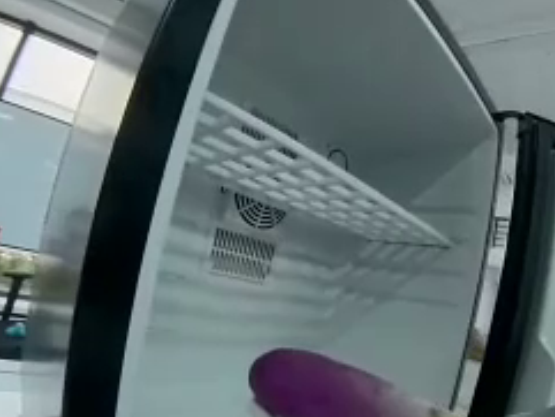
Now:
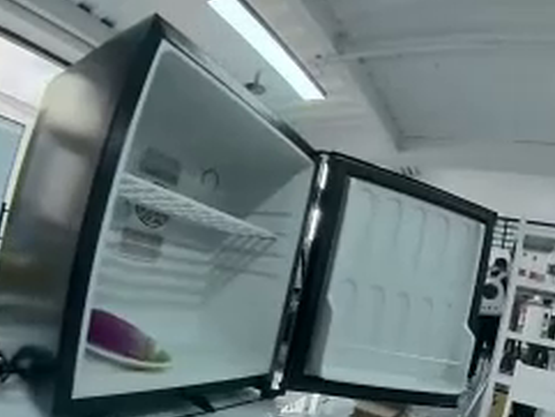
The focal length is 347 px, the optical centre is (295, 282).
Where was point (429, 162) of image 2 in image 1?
hidden
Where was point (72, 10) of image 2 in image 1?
hidden
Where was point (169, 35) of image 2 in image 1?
out of view
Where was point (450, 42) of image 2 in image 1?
out of view
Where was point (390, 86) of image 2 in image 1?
[495, 80]
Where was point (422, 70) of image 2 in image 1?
[531, 59]
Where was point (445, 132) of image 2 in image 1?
out of view
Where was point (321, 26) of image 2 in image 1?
hidden
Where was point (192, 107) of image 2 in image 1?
[331, 19]
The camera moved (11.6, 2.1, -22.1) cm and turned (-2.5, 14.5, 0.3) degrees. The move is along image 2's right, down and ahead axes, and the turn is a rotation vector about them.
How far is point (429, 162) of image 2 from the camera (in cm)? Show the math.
Match in image 1: hidden, so can't triangulate
Estimated depth ~ 342.5 cm
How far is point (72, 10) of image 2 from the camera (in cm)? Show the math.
Match in image 1: hidden, so can't triangulate
Estimated depth ~ 214.7 cm
